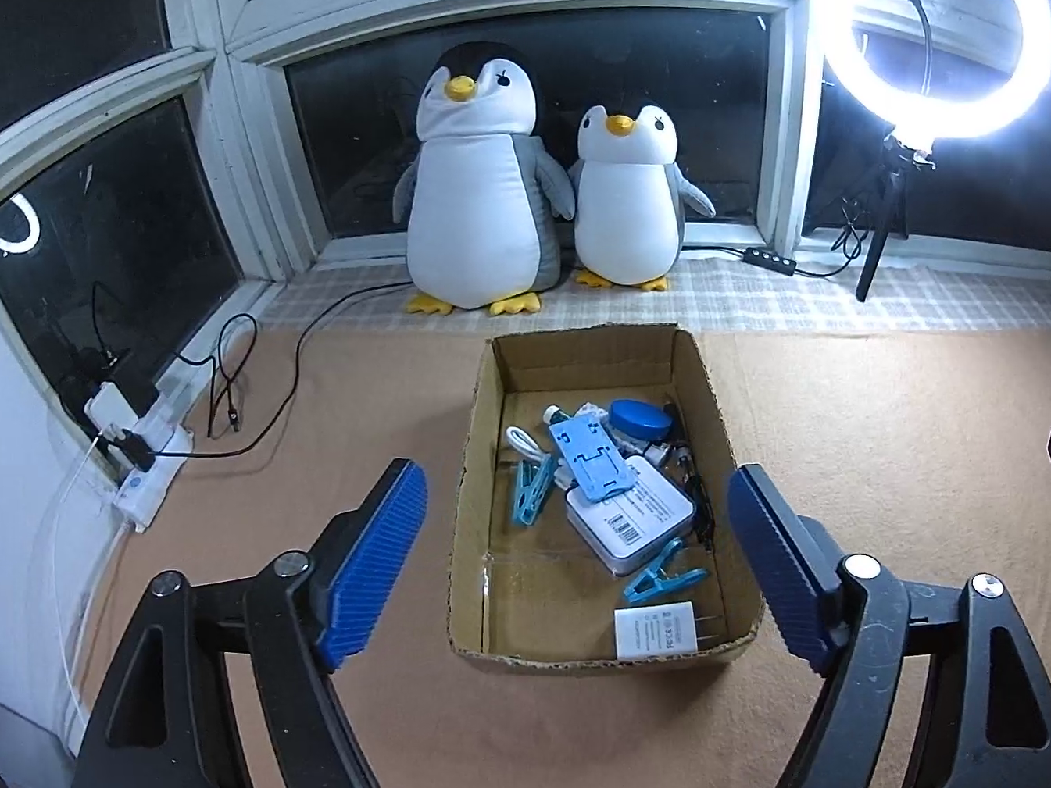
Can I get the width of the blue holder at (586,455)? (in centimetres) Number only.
4

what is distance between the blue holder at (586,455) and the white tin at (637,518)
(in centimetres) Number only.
6

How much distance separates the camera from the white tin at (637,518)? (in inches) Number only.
12

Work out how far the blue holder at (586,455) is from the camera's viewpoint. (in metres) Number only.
0.33

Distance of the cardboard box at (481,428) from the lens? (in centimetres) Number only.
35

